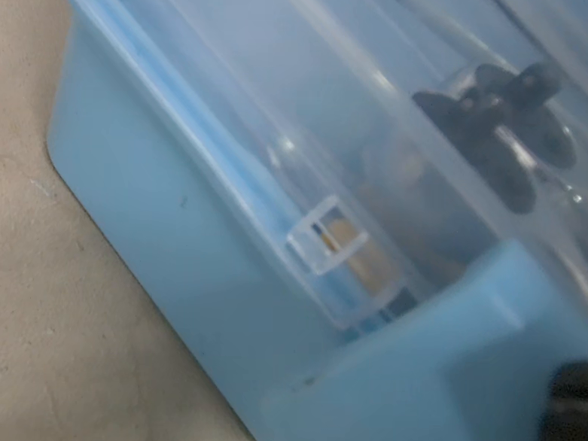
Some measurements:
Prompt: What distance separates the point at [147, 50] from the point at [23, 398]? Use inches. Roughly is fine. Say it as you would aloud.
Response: four inches

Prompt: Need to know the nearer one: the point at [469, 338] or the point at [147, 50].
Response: the point at [469, 338]

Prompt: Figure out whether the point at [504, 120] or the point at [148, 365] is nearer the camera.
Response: the point at [504, 120]

